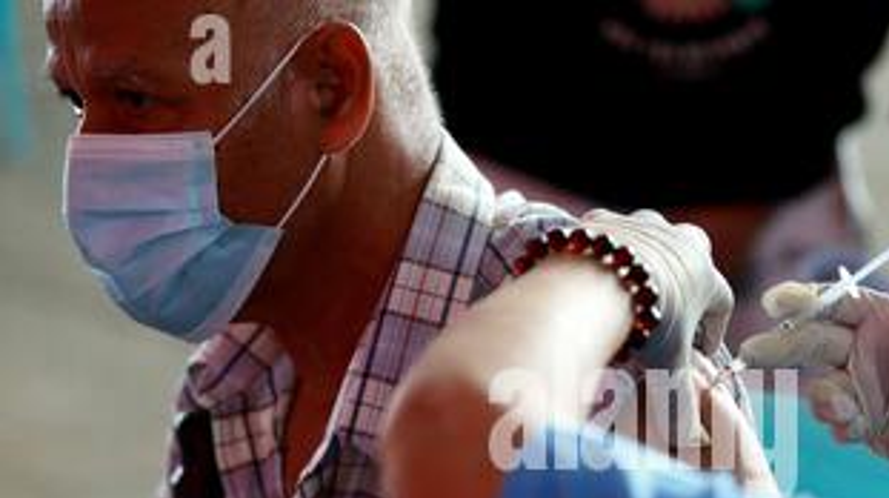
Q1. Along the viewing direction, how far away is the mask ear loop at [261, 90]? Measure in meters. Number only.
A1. 1.67

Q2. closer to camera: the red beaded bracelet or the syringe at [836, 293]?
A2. red beaded bracelet

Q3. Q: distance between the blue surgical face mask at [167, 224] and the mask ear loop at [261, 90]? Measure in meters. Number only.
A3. 0.10

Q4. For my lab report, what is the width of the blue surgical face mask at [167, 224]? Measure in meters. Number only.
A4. 0.18

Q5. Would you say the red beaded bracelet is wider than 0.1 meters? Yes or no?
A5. no

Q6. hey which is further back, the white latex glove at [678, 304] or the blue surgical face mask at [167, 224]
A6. blue surgical face mask

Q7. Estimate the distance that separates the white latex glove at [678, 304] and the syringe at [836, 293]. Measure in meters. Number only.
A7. 0.21

